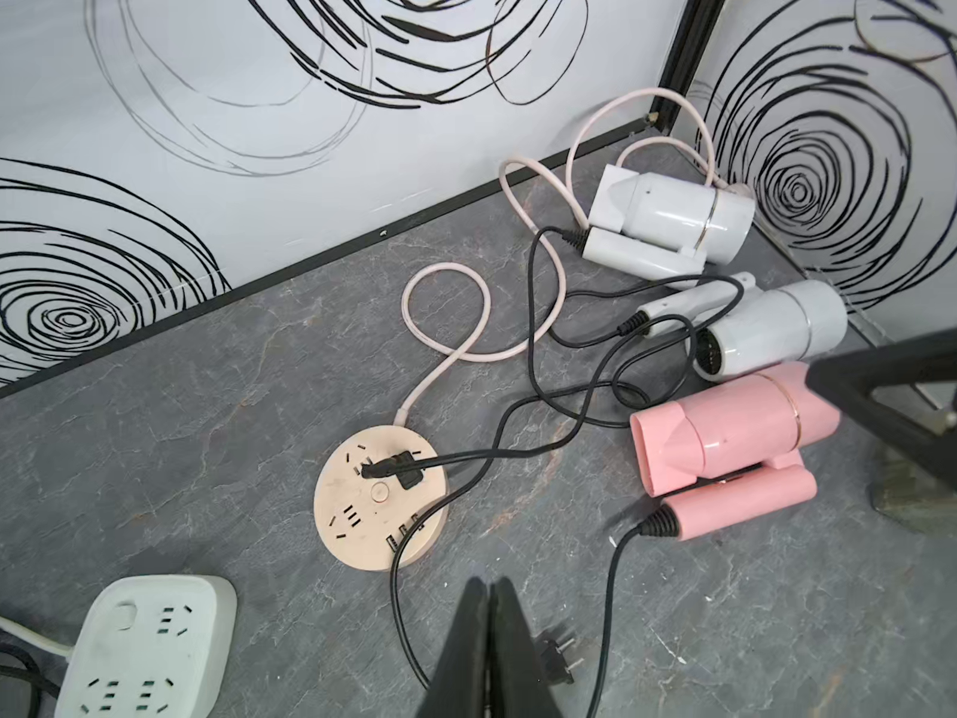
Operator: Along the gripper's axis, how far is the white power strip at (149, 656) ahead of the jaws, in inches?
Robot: 4.1 inches.
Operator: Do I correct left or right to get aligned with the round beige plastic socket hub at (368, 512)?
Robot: Left.
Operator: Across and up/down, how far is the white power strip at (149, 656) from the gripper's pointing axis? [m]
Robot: Left by 0.243 meters, then down by 0.216 meters.
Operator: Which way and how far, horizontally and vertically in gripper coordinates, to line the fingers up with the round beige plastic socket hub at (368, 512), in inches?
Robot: Left by 3.9 inches, then down by 6.3 inches.
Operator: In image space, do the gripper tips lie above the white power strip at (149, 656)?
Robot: Yes.
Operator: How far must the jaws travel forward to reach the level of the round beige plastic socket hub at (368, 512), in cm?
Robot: 17.8 centimeters.
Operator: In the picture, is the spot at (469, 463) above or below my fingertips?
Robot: Above.
